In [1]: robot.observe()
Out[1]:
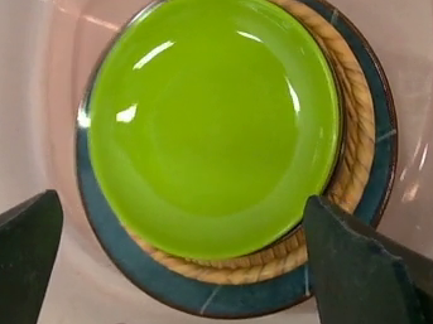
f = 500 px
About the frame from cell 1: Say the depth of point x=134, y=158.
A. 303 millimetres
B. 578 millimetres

A.

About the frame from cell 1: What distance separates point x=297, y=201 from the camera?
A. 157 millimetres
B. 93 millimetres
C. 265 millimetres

C.

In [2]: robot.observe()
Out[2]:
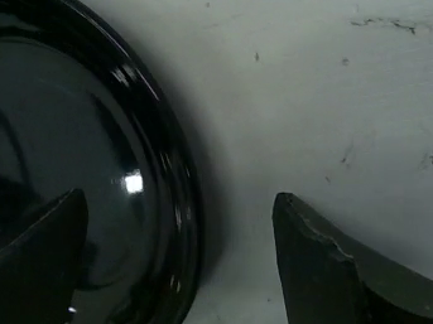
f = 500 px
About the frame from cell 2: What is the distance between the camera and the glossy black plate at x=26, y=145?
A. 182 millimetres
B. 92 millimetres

A.

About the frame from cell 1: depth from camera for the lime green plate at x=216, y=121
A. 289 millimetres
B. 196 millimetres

A.

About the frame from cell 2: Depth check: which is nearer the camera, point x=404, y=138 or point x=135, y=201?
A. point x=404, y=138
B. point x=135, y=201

A.

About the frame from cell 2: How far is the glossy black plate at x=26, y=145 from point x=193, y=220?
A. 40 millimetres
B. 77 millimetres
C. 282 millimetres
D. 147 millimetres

B.

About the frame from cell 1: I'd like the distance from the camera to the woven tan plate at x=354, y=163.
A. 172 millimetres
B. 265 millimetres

B.

